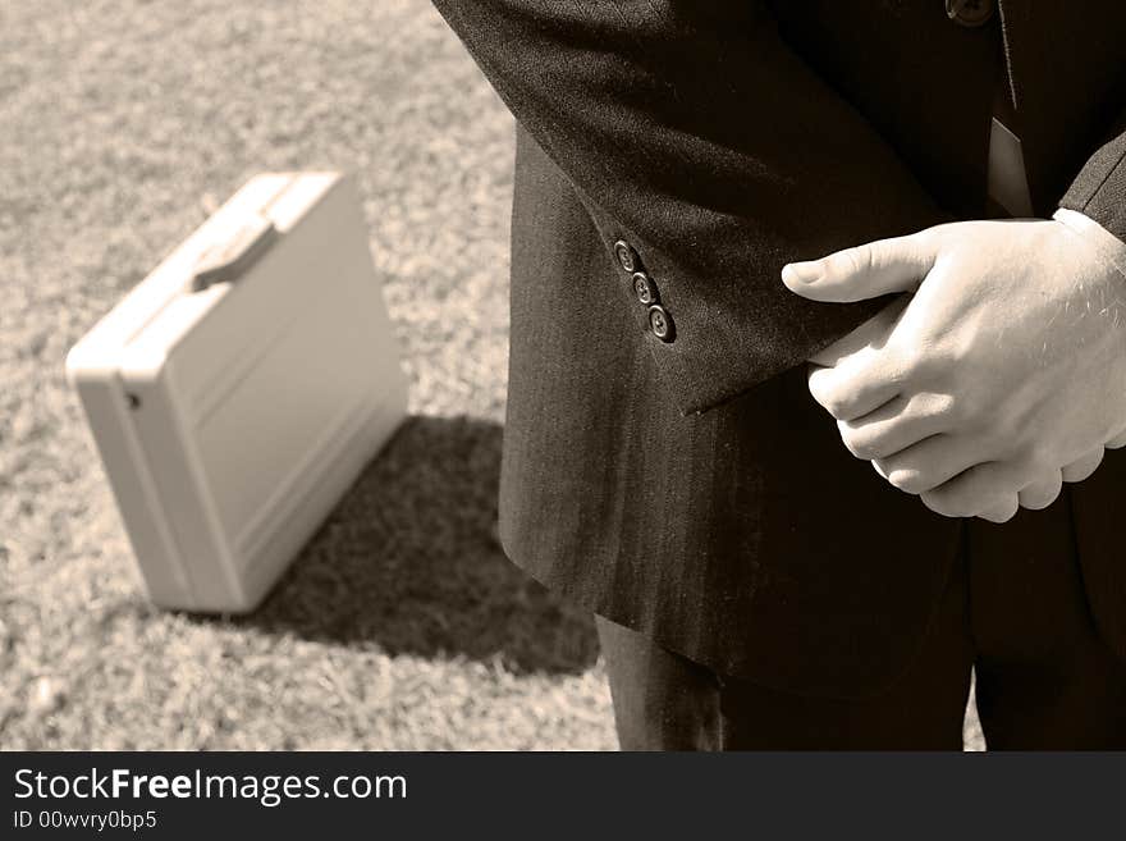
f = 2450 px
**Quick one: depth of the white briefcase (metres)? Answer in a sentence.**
The depth of the white briefcase is 2.50 metres.

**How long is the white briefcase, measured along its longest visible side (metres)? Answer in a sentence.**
Measured end to end, the white briefcase is approximately 0.47 metres.

